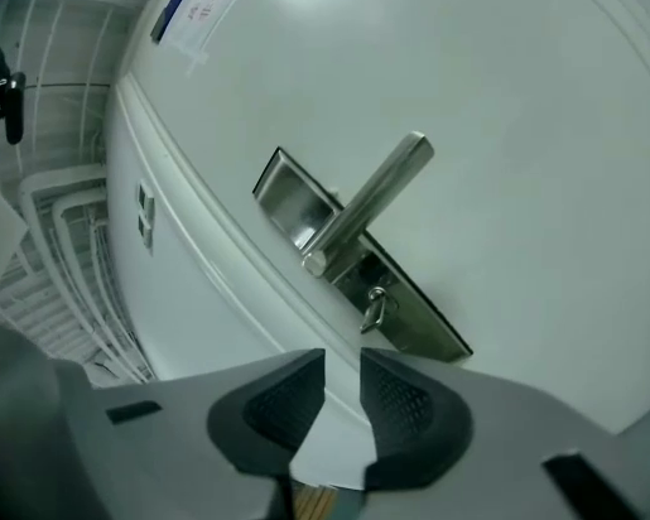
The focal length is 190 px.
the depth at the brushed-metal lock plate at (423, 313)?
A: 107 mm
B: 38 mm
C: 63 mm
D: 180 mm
D

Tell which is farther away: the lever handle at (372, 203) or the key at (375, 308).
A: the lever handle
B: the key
B

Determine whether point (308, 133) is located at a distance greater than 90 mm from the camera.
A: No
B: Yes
B

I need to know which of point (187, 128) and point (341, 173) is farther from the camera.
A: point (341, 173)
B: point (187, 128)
B

